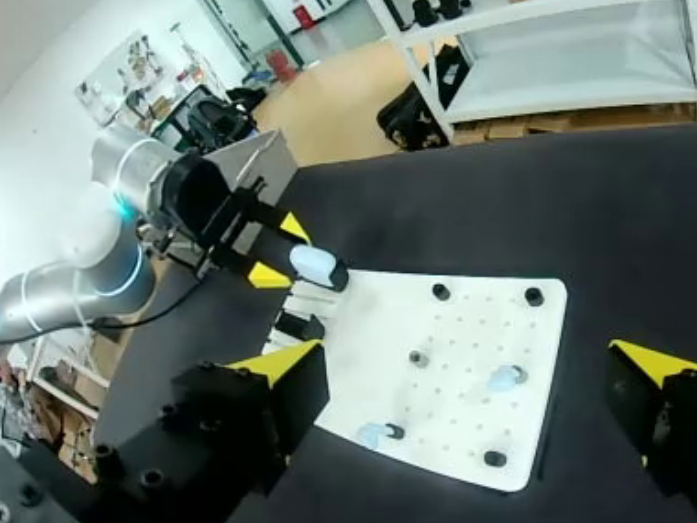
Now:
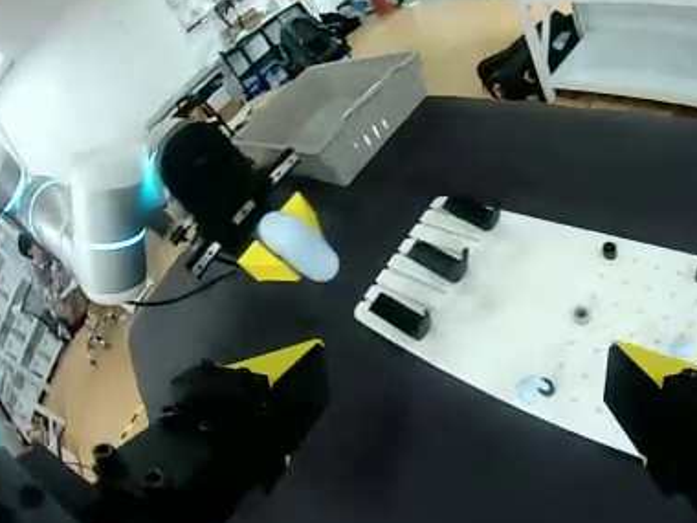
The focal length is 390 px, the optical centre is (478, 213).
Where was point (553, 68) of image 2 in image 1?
[446, 104]
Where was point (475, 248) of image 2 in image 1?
[331, 310]
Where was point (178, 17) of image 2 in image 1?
[93, 115]
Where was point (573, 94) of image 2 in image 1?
[470, 124]
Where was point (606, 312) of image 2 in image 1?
[443, 353]
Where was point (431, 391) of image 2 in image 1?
[311, 447]
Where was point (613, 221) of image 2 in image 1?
[448, 259]
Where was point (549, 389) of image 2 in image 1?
[395, 433]
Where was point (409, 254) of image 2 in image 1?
[279, 325]
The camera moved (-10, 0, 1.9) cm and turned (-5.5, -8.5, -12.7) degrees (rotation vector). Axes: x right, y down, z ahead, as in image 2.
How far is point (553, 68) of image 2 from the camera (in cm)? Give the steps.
In image 1: (446, 104)
Lens distortion: too large to triangulate
Depth ≈ 169.9 cm
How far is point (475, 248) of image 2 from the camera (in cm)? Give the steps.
In image 1: (331, 310)
Lens distortion: too large to triangulate
Depth ≈ 35.9 cm
